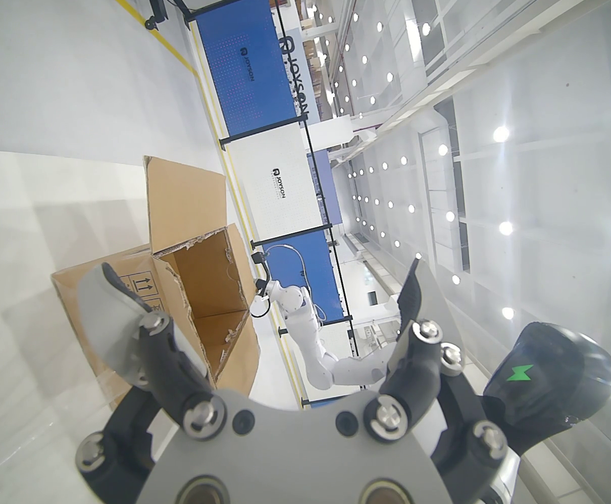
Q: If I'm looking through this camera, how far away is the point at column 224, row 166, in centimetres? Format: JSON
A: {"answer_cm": 310}
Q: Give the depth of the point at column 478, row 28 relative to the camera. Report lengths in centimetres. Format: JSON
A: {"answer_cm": 340}
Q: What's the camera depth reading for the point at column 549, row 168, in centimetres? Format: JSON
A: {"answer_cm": 327}
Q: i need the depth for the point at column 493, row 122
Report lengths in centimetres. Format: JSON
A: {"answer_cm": 391}
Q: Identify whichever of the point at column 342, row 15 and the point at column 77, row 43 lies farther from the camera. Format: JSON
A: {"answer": "point at column 342, row 15"}
